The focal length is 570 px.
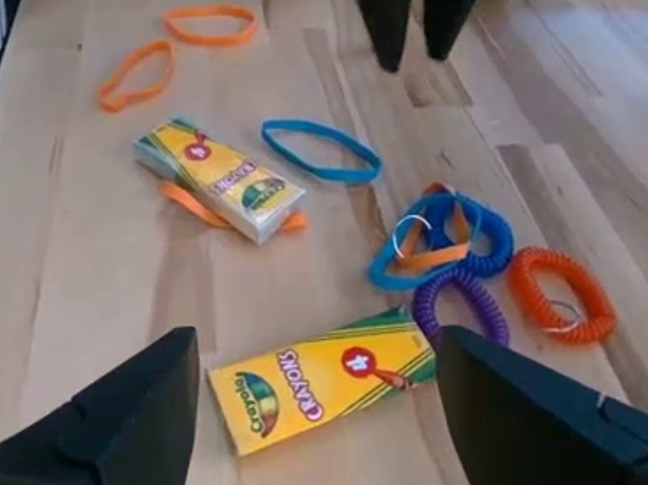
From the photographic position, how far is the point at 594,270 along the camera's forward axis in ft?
1.03

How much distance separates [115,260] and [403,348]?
5.74 inches

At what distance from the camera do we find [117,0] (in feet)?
1.42

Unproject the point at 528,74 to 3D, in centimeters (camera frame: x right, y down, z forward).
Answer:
(14.9, -12.3, 43.0)

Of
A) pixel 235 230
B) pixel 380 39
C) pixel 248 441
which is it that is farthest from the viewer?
pixel 235 230

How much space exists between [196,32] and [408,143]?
18.2cm

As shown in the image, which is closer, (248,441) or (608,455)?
(608,455)

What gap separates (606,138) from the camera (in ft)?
1.29

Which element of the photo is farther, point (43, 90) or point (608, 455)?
point (43, 90)

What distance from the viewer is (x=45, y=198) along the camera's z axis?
0.30 metres

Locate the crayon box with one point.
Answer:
(324,380)

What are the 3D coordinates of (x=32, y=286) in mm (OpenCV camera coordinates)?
(-140, 21, 262)

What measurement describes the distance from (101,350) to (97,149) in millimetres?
135

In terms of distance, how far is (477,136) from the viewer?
37.6 cm

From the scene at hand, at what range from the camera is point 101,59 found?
0.38 metres

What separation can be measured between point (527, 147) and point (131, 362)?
34.0cm

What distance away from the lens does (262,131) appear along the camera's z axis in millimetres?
348

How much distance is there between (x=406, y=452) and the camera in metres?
0.24
